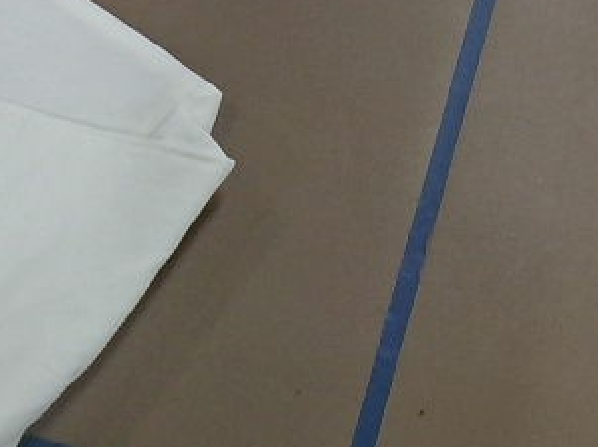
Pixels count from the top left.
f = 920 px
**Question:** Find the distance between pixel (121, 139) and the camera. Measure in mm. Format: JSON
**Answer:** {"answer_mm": 428}

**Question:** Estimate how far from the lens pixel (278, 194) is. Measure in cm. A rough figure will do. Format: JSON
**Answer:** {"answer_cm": 42}

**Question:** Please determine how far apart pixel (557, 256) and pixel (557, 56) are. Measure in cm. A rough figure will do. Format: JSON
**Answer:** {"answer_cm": 10}

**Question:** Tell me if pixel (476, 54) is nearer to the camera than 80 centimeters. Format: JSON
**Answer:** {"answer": true}

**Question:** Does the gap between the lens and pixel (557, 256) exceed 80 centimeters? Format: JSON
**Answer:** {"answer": false}

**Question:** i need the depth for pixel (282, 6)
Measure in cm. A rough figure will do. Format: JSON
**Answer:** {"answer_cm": 45}

